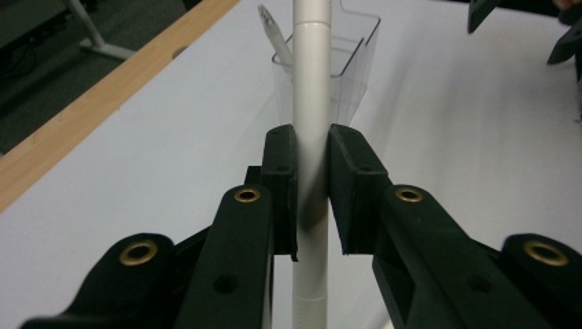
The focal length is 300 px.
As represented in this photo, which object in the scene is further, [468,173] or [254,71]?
[254,71]

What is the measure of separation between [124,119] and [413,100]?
35.4 cm

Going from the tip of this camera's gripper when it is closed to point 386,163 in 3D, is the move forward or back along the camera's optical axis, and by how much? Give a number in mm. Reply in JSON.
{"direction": "forward", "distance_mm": 192}

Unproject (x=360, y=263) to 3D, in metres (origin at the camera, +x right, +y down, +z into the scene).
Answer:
(0.057, 0.082, 0.246)

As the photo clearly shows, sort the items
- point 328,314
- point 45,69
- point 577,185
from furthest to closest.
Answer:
point 45,69 → point 577,185 → point 328,314

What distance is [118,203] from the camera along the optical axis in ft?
0.975

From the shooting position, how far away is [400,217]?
0.064 m

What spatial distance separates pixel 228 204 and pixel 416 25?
0.485 m

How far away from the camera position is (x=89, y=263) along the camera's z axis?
26.2cm

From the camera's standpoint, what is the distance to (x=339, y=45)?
336mm

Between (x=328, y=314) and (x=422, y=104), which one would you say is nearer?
(x=328, y=314)

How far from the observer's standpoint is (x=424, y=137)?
1.050ft

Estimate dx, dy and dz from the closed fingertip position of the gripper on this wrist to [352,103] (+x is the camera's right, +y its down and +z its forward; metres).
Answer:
(0.054, -0.066, 0.199)

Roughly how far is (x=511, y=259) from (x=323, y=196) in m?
0.052

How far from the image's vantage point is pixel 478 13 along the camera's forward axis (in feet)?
0.729

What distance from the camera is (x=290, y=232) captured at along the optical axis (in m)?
0.078

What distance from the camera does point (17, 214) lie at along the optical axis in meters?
0.296

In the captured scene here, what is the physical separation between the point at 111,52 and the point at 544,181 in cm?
195.6

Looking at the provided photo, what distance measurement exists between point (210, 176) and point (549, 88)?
40.6cm

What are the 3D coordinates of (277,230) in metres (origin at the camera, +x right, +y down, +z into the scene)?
(-0.003, 0.017, 0.078)

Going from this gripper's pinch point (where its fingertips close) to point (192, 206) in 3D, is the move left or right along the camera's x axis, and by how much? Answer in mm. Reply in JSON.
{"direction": "left", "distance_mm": 105}

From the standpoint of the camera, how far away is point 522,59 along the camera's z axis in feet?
1.264

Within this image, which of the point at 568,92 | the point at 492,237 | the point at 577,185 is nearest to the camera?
the point at 492,237

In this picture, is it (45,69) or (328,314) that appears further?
(45,69)

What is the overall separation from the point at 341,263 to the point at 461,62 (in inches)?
12.55

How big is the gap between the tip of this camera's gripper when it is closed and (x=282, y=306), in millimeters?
162

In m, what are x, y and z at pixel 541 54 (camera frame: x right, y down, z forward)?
(0.330, -0.146, 0.389)
